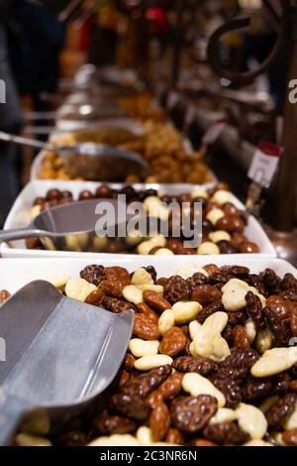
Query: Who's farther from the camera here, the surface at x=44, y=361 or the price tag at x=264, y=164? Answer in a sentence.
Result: Of the surface at x=44, y=361 and the price tag at x=264, y=164, the one farther from the camera is the price tag at x=264, y=164.
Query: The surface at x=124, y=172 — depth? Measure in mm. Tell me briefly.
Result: The depth of the surface at x=124, y=172 is 1356 mm.
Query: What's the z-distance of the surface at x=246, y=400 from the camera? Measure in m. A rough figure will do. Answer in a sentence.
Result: The estimated depth of the surface at x=246, y=400 from the camera is 0.73 m.
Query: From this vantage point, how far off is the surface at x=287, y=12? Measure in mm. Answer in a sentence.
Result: Measured from the camera, the surface at x=287, y=12 is 995 mm away.
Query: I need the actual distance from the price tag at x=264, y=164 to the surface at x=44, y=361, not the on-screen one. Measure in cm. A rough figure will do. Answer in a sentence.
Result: Going straight from the price tag at x=264, y=164 to the surface at x=44, y=361 covers 47 cm.
